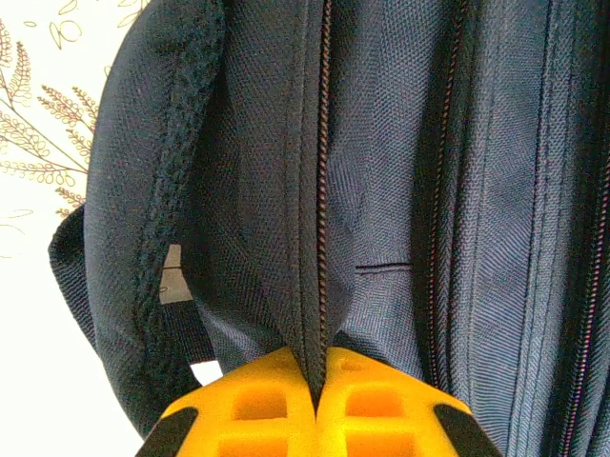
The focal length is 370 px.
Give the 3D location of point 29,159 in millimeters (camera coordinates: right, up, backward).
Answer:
(-86, 21, -113)

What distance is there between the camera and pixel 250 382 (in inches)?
2.82

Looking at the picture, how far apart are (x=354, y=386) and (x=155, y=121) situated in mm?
64

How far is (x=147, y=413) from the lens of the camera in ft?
0.28

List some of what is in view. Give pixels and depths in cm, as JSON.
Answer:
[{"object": "closed zipper", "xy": [321, 190], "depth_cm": 6.9}]

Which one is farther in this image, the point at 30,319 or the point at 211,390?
the point at 30,319

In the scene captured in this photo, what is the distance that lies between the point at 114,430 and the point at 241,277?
0.10 meters

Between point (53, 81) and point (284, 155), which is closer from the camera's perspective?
point (284, 155)

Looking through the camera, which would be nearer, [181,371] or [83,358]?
[181,371]

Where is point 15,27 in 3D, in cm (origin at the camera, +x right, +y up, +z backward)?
(-8.4, 5.8, -10.6)

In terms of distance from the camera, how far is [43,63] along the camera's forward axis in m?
0.11

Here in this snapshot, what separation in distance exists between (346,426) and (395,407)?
0.01 metres

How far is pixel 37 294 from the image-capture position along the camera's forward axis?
0.12 m

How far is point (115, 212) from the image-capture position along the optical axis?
7.3cm

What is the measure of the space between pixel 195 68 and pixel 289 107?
2.1 cm

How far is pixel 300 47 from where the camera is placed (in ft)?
0.22

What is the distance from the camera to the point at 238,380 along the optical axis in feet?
0.24

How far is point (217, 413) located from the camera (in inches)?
2.42
